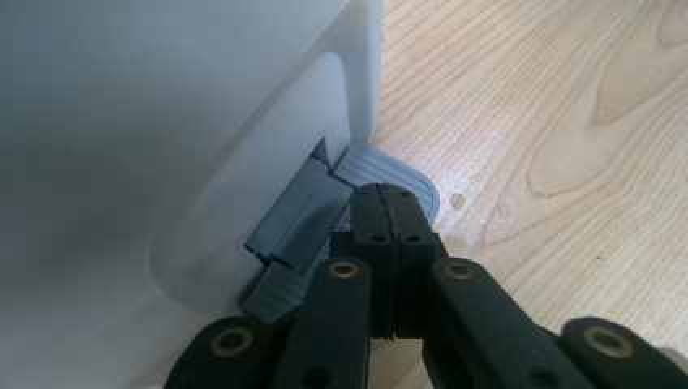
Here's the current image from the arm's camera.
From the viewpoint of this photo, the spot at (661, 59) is 14.8cm away.
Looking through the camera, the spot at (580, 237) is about 11.8cm away.
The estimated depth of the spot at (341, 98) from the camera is 10.1cm.
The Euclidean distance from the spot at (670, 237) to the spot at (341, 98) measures 11.8cm.
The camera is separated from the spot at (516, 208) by 12.5cm.
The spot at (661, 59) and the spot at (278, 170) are 17.0cm apart.
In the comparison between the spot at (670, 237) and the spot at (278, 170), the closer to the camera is the spot at (278, 170).
